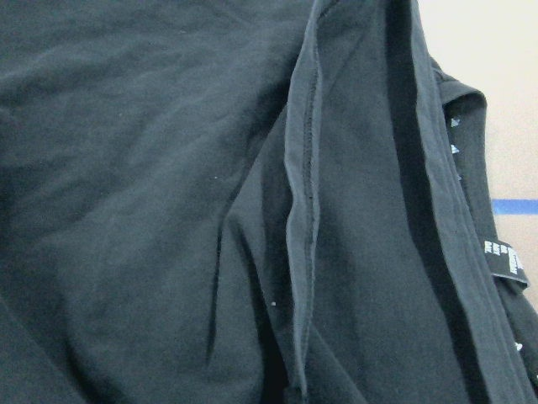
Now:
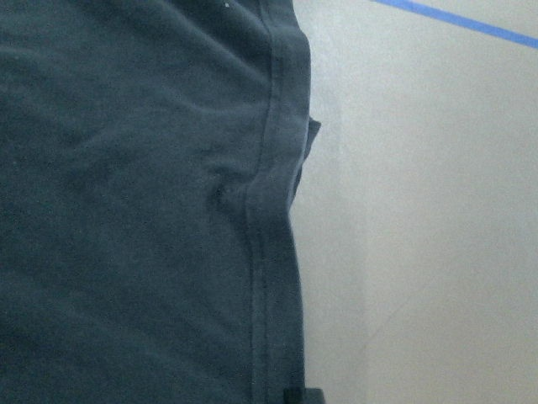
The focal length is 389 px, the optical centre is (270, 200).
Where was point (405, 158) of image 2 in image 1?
out of view
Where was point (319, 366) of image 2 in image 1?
out of view
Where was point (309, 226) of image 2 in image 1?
out of view
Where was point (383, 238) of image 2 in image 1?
out of view
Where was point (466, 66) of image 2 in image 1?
out of view
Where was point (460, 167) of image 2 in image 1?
out of view
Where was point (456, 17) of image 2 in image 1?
out of view
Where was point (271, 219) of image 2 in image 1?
out of view
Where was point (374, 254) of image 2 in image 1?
out of view
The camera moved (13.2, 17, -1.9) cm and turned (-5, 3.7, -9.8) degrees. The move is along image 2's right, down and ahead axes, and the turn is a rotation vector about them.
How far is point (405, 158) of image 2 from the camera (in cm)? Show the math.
In image 1: out of view, so can't triangulate
Estimated depth ≈ 24.7 cm
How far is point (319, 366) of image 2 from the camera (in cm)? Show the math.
In image 1: out of view, so can't triangulate
Estimated depth ≈ 19.5 cm
